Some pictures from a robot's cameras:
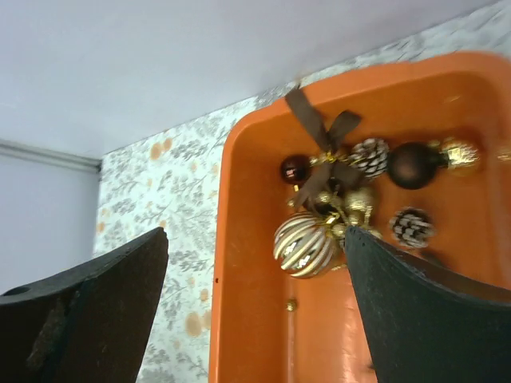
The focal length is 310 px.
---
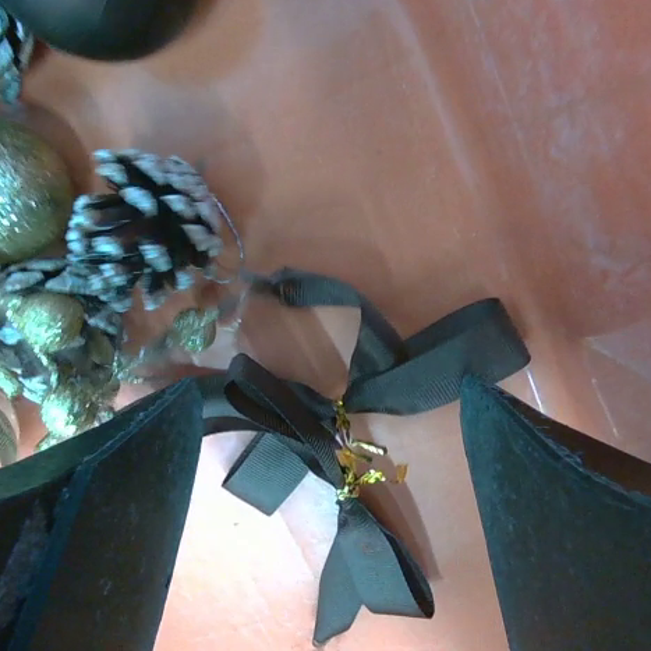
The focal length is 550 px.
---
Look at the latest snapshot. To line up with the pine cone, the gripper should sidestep left.
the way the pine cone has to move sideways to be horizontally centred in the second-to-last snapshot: left.
